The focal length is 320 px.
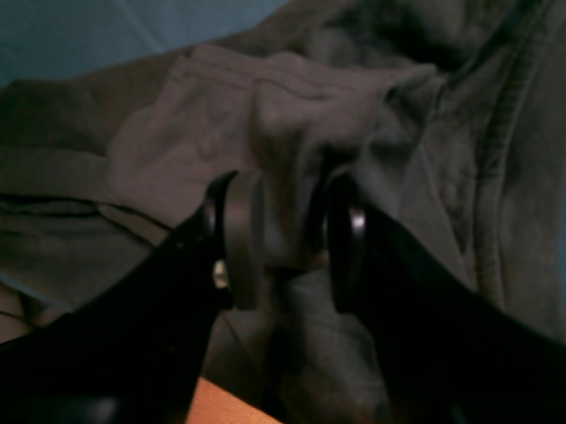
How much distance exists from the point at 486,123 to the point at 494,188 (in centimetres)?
2.4

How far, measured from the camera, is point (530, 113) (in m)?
0.111

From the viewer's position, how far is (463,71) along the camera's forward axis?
119 mm

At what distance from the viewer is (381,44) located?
12.7 cm

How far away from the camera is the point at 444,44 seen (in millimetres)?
117

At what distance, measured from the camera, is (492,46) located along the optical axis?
0.372 feet

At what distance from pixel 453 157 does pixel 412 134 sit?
18mm

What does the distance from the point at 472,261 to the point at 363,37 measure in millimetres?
98

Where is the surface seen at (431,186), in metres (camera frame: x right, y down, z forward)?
(0.059, -0.010, 0.127)

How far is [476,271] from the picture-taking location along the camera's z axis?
0.399 ft

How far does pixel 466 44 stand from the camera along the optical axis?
0.116 meters

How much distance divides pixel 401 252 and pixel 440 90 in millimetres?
82

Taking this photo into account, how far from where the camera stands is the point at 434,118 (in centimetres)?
12.6

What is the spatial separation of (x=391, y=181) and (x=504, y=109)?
4.6 cm

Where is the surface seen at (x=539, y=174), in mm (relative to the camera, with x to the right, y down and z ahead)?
(94, -14, 114)

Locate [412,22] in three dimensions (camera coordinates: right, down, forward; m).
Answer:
(0.048, -0.070, 0.118)

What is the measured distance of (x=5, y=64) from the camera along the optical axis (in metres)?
0.308
